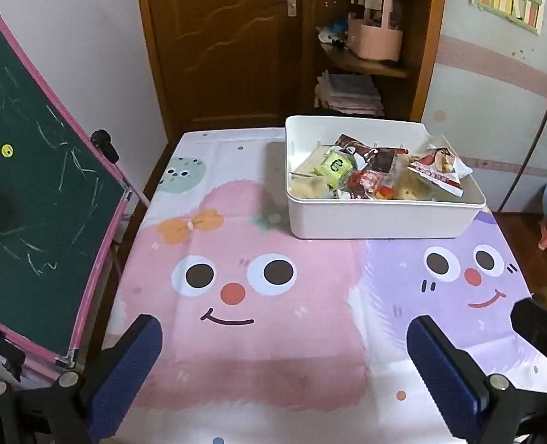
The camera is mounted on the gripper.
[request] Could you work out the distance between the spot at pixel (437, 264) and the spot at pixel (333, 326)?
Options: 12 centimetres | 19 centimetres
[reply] 19 centimetres
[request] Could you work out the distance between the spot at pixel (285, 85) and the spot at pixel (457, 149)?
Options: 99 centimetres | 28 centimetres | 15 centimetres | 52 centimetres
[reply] 99 centimetres
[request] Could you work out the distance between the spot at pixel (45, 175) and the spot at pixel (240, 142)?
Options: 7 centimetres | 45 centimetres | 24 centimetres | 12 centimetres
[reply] 45 centimetres
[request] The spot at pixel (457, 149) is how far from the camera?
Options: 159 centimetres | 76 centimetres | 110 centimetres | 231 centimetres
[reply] 110 centimetres
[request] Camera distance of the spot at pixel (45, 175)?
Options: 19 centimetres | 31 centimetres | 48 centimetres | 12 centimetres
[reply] 48 centimetres
